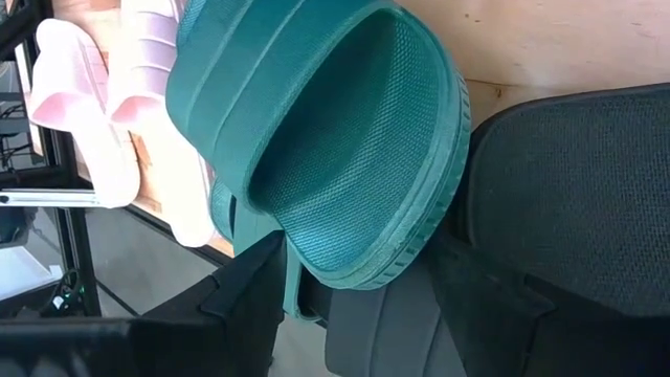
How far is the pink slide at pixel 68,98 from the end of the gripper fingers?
43.5 cm
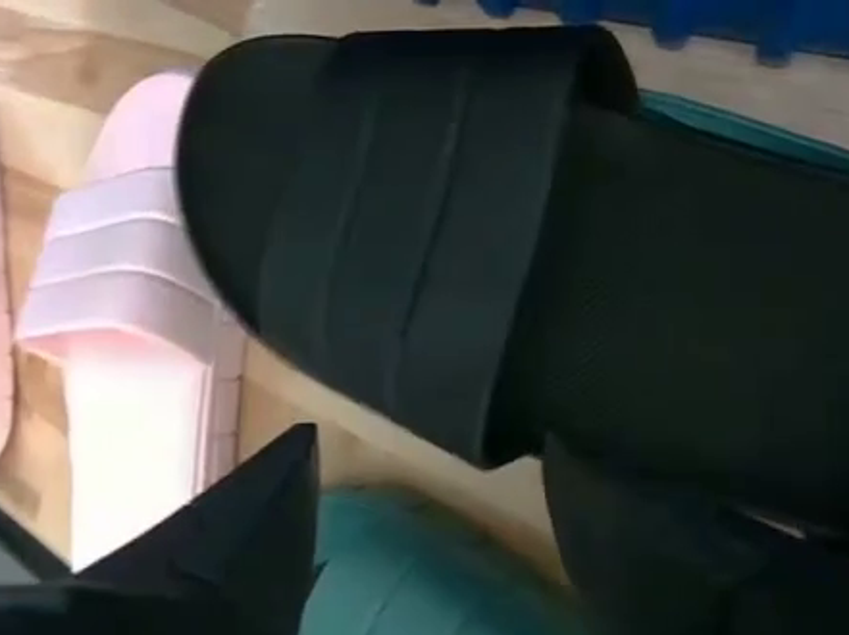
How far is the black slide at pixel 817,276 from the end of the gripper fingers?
10.0 cm
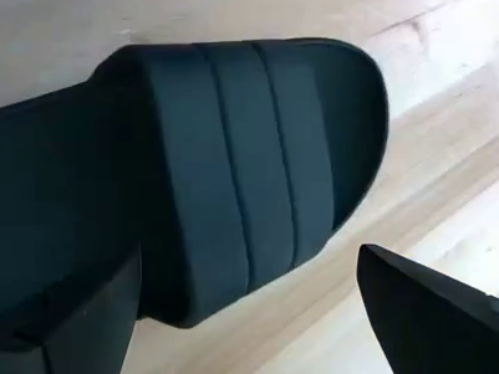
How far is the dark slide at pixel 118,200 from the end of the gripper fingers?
4.9 cm
